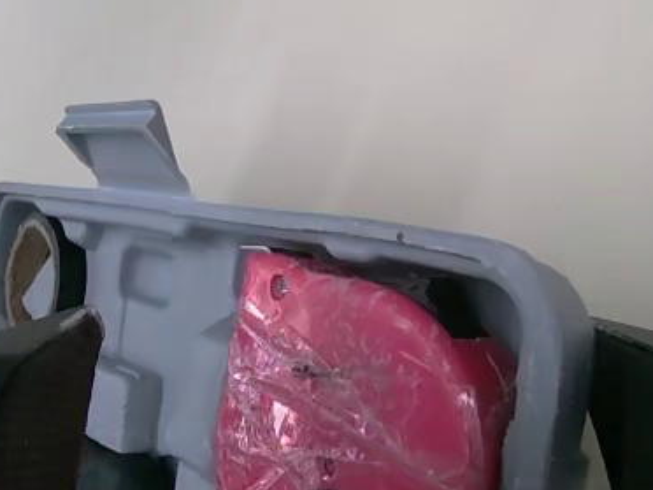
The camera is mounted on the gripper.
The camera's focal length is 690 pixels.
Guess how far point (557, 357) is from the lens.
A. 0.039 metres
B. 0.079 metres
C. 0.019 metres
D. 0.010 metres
B
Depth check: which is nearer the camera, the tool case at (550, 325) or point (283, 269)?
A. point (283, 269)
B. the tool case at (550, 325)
B
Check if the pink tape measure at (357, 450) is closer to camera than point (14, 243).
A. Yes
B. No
A
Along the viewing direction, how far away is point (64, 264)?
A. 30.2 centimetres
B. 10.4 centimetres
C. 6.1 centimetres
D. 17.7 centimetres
D
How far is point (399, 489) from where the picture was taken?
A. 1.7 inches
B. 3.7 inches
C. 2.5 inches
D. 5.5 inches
B
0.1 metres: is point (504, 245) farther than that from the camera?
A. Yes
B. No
B
